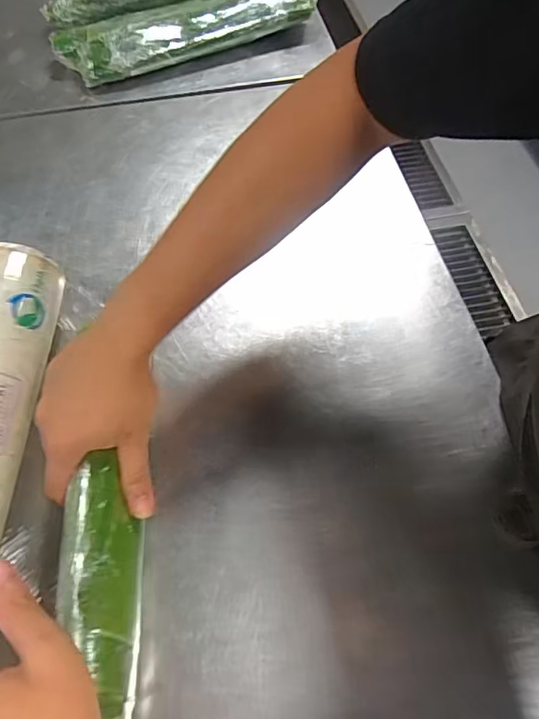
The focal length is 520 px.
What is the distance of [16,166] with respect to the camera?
0.579 metres

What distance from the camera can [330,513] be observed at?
458 millimetres

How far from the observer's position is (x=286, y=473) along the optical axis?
0.469m

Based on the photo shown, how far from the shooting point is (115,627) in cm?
34.7

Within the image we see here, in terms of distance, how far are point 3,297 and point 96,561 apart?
0.219 m

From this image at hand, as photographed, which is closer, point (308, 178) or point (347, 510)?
point (308, 178)

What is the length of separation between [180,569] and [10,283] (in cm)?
27.0

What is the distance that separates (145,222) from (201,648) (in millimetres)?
399

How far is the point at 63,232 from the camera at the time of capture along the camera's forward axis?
21.42 inches

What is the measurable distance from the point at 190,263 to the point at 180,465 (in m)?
0.185

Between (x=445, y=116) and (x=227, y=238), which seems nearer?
(x=445, y=116)

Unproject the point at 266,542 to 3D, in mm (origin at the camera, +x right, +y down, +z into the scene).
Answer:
(-5, 141, 448)

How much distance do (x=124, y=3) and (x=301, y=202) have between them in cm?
53.8

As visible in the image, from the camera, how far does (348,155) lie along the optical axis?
0.369 metres

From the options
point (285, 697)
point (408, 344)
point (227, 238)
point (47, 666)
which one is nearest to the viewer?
point (47, 666)

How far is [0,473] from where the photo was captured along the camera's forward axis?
0.385 metres

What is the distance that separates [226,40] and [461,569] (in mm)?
661

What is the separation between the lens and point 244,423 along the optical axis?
0.478 m

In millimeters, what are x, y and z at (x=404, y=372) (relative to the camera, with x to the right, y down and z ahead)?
(123, 7, 506)

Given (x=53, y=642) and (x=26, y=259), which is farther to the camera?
(x=26, y=259)

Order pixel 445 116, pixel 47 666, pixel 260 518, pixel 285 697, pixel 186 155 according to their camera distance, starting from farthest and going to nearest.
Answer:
pixel 186 155
pixel 260 518
pixel 285 697
pixel 445 116
pixel 47 666

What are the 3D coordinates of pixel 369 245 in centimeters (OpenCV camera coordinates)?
(10.7, -12.7, 56.3)

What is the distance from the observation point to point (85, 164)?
582 mm
